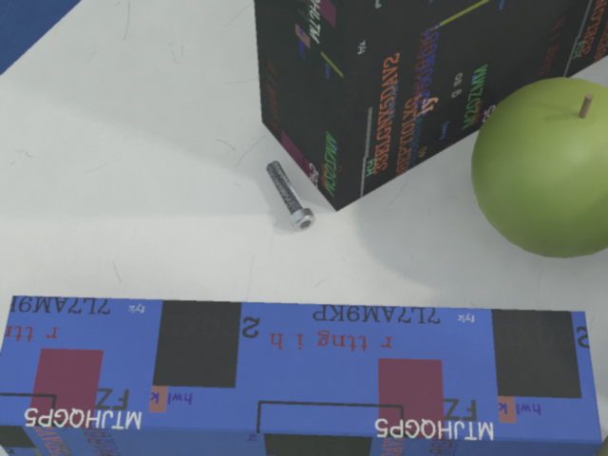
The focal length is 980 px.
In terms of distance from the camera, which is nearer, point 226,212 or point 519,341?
point 519,341

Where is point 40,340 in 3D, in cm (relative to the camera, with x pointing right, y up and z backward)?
(-8.3, -3.5, -30.7)

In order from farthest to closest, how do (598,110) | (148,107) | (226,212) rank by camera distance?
(148,107) → (226,212) → (598,110)

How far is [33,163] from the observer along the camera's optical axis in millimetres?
391

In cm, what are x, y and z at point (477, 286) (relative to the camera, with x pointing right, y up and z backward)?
(6.4, -2.2, -36.0)

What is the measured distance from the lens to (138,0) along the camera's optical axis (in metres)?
0.44

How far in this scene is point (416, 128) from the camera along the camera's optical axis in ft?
1.20

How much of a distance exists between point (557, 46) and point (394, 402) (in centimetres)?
16.9

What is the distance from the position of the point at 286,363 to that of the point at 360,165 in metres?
0.09

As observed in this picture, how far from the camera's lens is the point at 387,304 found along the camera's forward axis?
1.168 feet

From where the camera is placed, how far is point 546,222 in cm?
32.9

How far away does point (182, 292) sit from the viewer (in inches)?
14.14

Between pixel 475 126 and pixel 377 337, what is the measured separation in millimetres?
124

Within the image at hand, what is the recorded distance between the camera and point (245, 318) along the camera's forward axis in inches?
12.23

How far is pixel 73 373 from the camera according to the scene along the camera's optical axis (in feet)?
0.99

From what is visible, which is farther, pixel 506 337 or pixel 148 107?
pixel 148 107

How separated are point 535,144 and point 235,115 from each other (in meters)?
0.13

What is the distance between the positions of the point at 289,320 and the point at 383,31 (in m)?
0.10

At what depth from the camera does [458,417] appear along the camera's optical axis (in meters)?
0.29

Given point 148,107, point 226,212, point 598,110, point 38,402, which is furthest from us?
point 148,107

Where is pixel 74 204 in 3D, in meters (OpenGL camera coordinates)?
(-0.089, 0.009, -0.380)

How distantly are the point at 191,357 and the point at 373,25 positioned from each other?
0.385 feet
